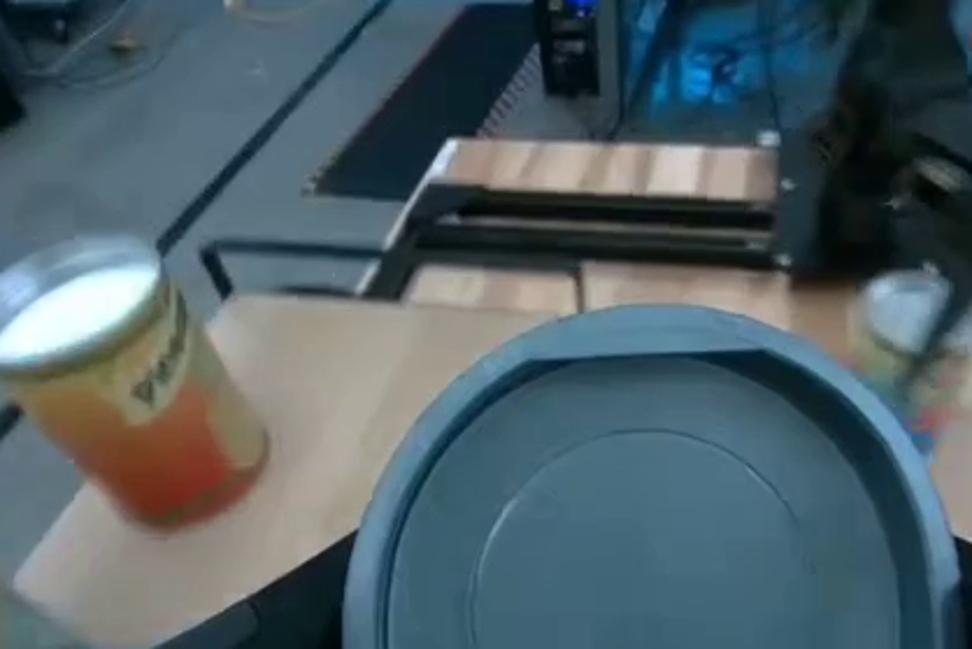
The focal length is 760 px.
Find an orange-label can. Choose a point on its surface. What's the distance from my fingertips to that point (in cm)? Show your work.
Where the fingertips would meet: at (635, 537), depth ~ 11.0 cm
Orange-label can: at (122, 394), depth ~ 25.5 cm
Forward = object depth - fingertip depth = 25.5 - 11.0 = 14.5 cm
Right of the fingertips ~ -16.1 cm
Down from the fingertips ~ -2.3 cm
Distance = sqrt(forward**2 + right**2 + down**2) = sqrt(14.5**2 + (-16.1)**2 + (-2.3)**2) = 21.8 cm
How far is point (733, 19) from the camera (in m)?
2.37
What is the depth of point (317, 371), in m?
0.36
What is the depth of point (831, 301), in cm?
57.6
